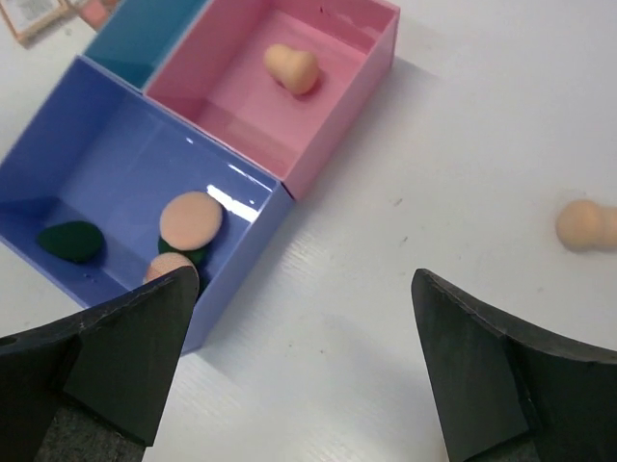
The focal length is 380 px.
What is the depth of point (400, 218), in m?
0.345
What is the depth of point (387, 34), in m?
0.301
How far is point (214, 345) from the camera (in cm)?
34.7
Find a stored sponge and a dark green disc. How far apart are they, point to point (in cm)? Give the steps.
Stored sponge: pixel (292, 69), depth ≈ 34.2 cm
Dark green disc: pixel (69, 241), depth ≈ 35.0 cm
Difference across the image ≈ 26.0 cm
Depth difference = 35.0 − 34.2 = 0.8 cm
Distance = √(difference across the image² + depth difference²) = √(26.0² + 0.8²) = 26.0 cm
